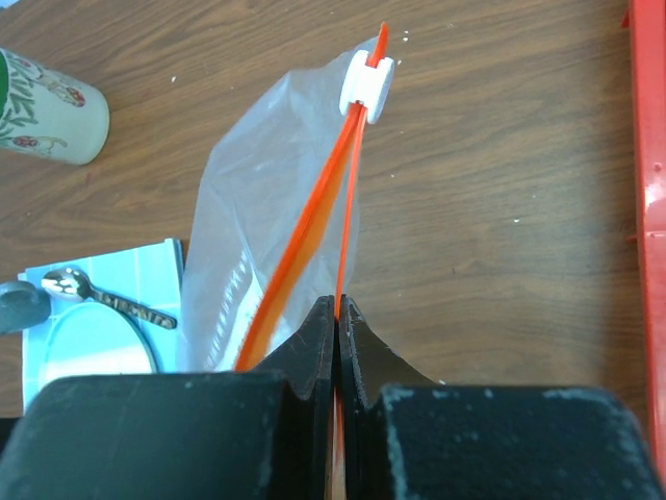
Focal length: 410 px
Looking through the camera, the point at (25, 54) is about 58.6 centimetres away.
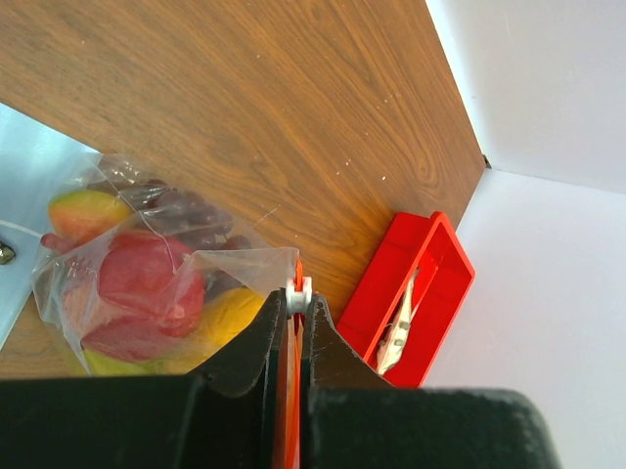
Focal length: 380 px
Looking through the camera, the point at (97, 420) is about 3.1 centimetres away.
